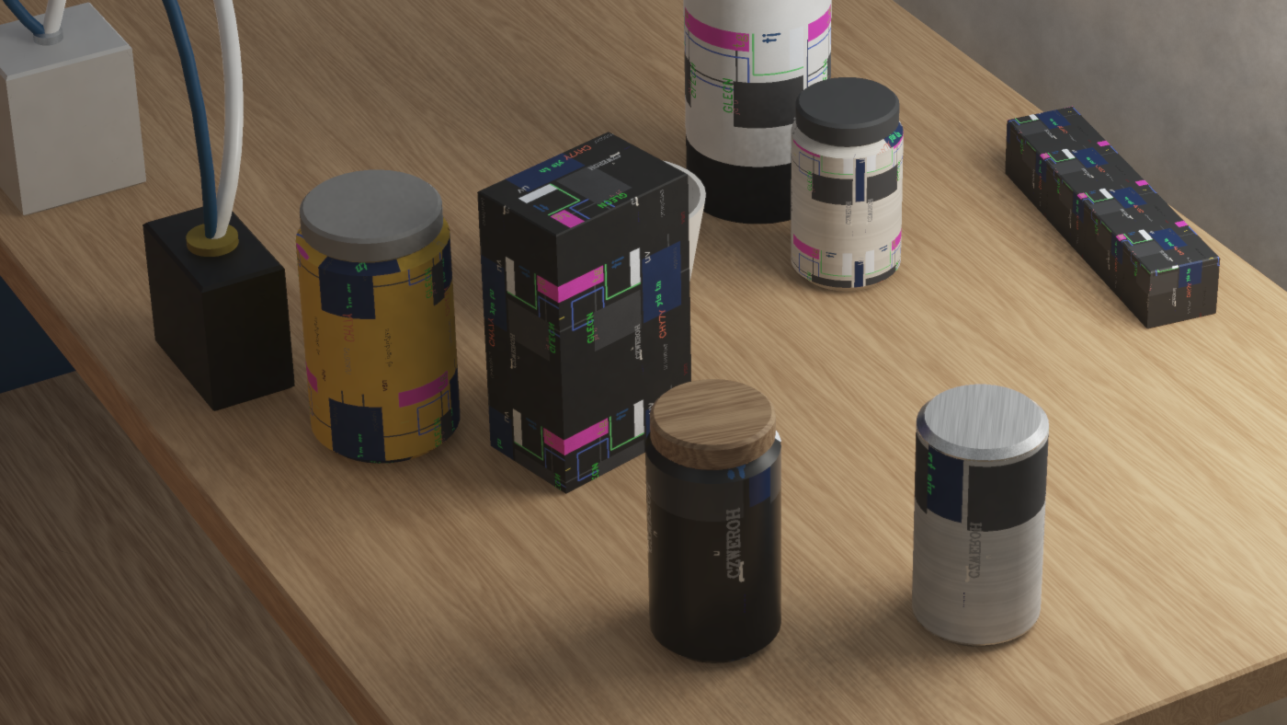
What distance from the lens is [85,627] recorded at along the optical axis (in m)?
3.38

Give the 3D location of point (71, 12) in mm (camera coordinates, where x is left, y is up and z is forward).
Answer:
(352, 215, 2293)

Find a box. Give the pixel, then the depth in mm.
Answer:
[1112,217], 2175 mm

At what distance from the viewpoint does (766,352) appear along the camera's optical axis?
2133mm

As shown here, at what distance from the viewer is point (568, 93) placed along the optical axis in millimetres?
2395

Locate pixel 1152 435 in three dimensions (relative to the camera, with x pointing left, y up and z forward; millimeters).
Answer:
(-281, -40, 2054)

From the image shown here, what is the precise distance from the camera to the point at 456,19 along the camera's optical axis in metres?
2.48

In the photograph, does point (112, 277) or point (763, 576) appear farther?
point (112, 277)

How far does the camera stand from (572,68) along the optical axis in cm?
242.3

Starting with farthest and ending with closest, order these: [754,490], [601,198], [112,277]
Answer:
[112,277], [601,198], [754,490]

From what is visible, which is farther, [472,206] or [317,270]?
[472,206]

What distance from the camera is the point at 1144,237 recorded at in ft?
7.07

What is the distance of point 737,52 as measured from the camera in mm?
2191

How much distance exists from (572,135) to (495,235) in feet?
1.26

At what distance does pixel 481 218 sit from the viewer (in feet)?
6.48

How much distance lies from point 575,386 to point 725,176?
0.967 ft

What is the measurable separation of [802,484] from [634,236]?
16.8 centimetres

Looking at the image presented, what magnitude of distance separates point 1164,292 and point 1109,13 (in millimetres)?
318
